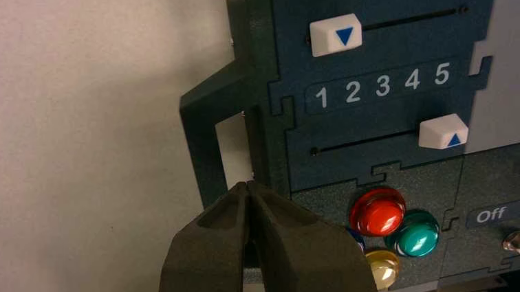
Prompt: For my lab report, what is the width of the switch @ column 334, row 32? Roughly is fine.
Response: 2 cm wide.

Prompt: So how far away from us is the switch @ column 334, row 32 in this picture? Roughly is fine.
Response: It's roughly 11 cm from the lens.

